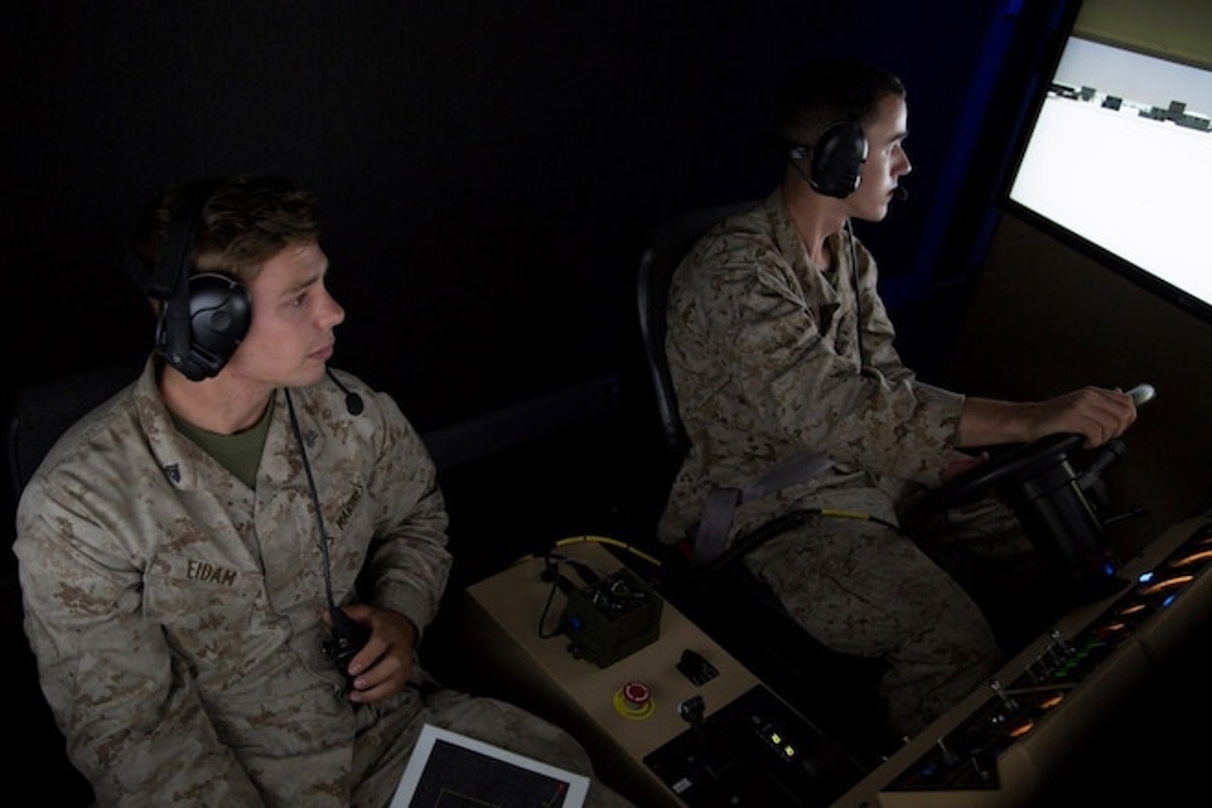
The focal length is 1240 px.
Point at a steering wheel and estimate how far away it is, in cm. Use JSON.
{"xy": [1013, 464], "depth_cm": 170.9}
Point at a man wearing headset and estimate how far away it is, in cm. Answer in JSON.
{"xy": [842, 404], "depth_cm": 182.6}
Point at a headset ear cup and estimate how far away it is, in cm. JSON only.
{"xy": [216, 319], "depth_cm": 141.6}
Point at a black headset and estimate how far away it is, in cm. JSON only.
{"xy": [196, 295], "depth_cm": 141.6}
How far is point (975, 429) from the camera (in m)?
1.84
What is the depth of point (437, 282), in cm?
258.5
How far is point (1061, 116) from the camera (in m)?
2.19
